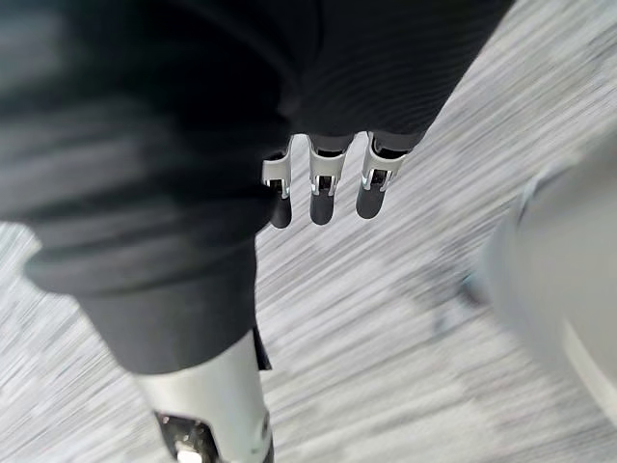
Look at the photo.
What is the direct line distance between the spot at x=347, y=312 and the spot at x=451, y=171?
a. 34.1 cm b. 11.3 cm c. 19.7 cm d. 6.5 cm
a
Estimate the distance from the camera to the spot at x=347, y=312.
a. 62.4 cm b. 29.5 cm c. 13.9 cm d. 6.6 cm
a
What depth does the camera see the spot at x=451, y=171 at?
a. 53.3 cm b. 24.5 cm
a
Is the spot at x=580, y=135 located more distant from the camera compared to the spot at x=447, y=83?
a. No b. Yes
b
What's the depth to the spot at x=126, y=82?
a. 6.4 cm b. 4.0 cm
b
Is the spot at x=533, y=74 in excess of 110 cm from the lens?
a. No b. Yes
a
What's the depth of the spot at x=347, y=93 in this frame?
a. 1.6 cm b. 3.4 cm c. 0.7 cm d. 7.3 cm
d
